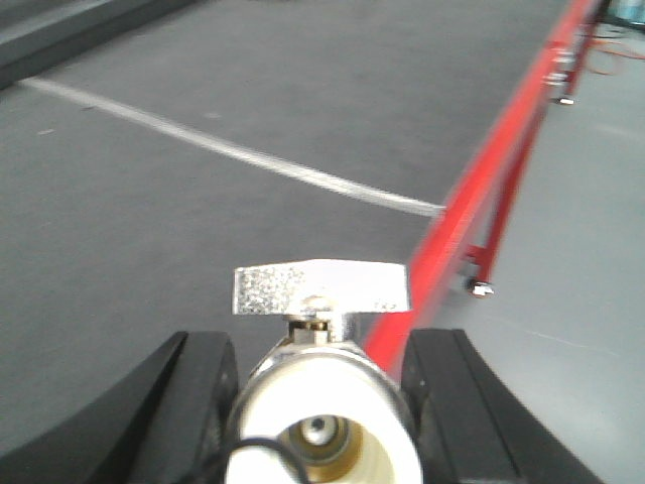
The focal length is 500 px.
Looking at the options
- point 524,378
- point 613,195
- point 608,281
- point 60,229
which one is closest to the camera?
point 60,229

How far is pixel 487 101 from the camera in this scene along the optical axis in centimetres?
82.7

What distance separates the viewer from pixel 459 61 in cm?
92.2

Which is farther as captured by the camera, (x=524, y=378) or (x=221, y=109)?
(x=524, y=378)

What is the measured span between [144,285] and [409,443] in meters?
0.507

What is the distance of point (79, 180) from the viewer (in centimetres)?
70.8

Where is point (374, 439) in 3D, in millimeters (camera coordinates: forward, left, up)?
(96, -13, -42)

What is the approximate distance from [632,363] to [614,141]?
1398 millimetres

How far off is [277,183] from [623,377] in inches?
59.12

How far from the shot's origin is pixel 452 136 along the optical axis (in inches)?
29.86

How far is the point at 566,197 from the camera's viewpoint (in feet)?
7.473

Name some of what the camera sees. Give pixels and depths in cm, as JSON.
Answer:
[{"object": "conveyor", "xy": [152, 212], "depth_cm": 65.4}, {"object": "valve", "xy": [320, 413], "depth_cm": 9.4}, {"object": "flat silver handle", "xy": [320, 287], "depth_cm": 12.0}]

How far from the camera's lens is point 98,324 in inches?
20.20

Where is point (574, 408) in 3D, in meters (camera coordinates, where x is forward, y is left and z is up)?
(1.535, -0.815, -0.581)

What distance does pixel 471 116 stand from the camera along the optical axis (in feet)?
2.609

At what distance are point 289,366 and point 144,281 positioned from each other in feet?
1.625

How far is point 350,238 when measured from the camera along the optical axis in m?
0.598

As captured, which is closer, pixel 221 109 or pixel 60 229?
pixel 60 229
